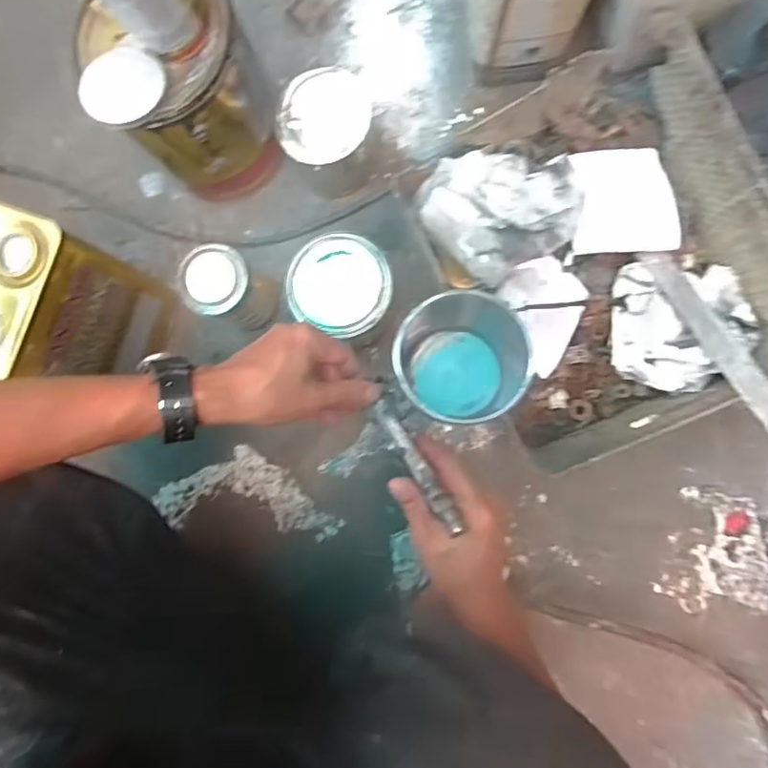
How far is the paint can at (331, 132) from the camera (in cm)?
64.6
